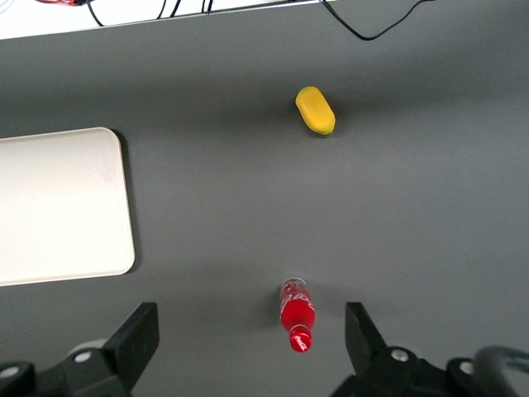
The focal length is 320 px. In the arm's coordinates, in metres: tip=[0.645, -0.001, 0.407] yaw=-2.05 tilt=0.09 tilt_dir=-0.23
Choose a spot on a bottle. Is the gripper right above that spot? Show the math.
Bottle: at (296, 309)
Spot straight below the gripper: (269, 219)
Offset right in the image ≈ 0.038 m
Offset up in the image ≈ -0.115 m
Image right, in the arm's axes = (cos(yaw), sin(yaw)) = (cos(-2.05), sin(-2.05)) = (-0.461, -0.887)
Image up, in the arm's axes = (-sin(yaw), cos(yaw)) = (0.887, -0.461)
Move = offset right · image right + offset up · image up = 0.038 · (-0.461, -0.887) + (-0.115) · (0.887, -0.461) = (-0.120, 0.019) m
Target = tip + move = (0.645, -0.001) + (-0.120, 0.019) = (0.525, 0.018) m
Distance to move = √((-0.120)² + 0.019²) = 0.121 m
Lined up (within 0.02 m)? 0.121 ≥ 0.02, so no
